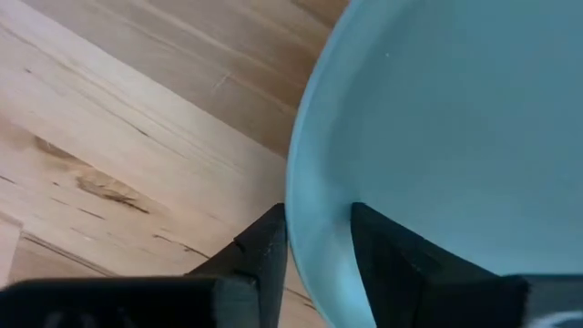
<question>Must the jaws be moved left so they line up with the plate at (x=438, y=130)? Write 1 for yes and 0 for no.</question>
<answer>0</answer>
